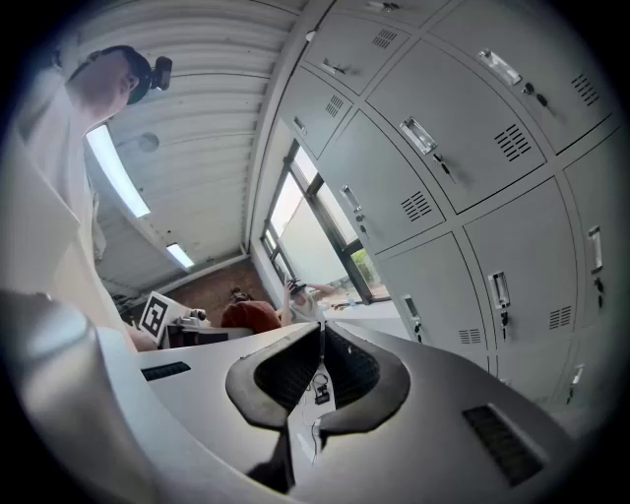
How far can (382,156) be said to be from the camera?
0.353 meters

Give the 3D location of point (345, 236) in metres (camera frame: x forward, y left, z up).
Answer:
(1.547, -0.289, 0.127)

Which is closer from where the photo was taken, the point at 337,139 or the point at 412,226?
the point at 412,226

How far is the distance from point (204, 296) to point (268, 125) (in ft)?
12.133

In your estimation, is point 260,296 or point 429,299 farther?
point 260,296

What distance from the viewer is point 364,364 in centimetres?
6.1

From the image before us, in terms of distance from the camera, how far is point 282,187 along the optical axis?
221.1cm

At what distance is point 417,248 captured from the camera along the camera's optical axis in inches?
14.36

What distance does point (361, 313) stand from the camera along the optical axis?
1.498 metres

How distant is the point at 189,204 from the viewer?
1.807 m

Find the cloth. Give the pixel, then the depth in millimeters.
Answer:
(251,316), 184 millimeters

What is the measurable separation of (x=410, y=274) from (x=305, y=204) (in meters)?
1.713

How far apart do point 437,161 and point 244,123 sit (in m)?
2.022

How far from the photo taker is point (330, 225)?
1633 mm

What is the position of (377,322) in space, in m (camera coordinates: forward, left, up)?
(1.259, -0.562, -0.692)

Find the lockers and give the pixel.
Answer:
(463, 197)

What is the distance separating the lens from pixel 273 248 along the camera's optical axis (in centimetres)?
318.6

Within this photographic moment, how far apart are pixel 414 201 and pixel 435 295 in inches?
10.81

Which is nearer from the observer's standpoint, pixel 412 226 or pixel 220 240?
pixel 412 226
